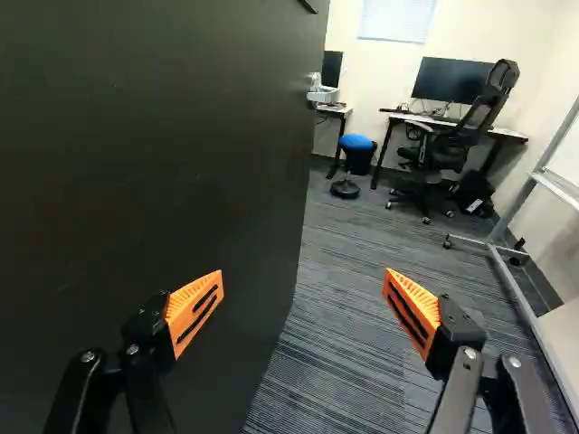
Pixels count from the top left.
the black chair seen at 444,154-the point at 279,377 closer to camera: point at 279,377
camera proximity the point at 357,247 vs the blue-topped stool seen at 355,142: point at 357,247
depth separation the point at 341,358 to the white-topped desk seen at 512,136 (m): 0.95
